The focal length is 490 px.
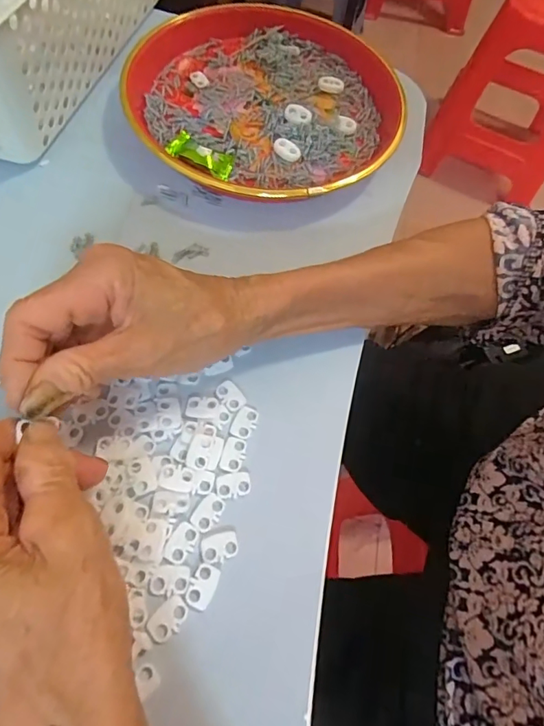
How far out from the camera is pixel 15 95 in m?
0.286

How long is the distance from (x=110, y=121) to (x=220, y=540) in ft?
1.038

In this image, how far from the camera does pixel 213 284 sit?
24.6 centimetres

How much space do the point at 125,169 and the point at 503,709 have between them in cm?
42.4

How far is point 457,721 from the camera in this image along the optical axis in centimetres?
35.8

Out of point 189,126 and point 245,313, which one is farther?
point 189,126

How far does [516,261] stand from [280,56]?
28.0 centimetres

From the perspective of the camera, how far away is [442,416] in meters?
0.510

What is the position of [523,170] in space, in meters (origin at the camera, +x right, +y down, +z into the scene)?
(0.740, -0.570, 1.358)

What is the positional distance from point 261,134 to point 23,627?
0.339 metres

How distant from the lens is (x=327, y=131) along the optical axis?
0.369 metres

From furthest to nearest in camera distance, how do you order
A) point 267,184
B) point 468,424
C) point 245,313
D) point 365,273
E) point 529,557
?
point 468,424, point 267,184, point 529,557, point 365,273, point 245,313

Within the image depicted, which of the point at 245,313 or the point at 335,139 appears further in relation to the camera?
the point at 335,139

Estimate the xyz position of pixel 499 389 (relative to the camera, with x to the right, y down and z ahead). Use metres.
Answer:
(0.227, 0.023, 0.491)

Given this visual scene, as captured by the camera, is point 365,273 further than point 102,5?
No

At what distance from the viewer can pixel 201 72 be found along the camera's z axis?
15.42 inches

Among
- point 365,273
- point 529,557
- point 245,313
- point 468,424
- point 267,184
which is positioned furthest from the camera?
point 468,424

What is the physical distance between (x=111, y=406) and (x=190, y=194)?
16.4 centimetres

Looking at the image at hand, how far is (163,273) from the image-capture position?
234mm

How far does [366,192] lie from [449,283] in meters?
0.113

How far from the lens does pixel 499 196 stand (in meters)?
1.452

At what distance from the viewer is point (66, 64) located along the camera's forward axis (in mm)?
326

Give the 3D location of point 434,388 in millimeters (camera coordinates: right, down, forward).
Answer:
(167, 23, 509)
